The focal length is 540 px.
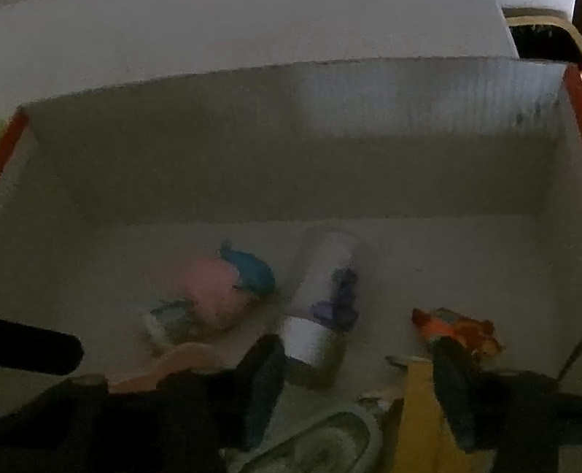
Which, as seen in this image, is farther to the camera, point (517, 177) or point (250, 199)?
point (250, 199)

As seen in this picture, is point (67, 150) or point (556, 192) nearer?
point (556, 192)

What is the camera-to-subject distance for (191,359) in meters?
0.249

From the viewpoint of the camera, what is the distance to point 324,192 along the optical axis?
0.289 meters

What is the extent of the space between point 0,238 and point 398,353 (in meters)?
0.205

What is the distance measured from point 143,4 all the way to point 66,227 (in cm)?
31.8

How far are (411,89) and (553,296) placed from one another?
120mm

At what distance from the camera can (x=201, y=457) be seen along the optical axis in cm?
7.0

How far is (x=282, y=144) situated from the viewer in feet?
0.870

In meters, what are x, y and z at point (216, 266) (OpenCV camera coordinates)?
(-0.037, 0.015, 0.269)

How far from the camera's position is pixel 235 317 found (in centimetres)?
26.8

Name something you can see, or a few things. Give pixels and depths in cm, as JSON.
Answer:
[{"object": "pale oval dish", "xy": [313, 453], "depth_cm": 22.2}, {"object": "yellow carton", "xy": [430, 442], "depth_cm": 19.6}]

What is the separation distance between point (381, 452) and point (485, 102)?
0.160 meters

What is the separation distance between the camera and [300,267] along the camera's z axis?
293 millimetres

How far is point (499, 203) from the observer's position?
275 millimetres

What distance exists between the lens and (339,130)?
25.3cm

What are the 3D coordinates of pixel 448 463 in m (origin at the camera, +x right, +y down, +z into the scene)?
(0.058, 0.088, 0.189)

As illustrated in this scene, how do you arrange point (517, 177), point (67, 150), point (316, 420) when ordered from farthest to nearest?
1. point (67, 150)
2. point (517, 177)
3. point (316, 420)
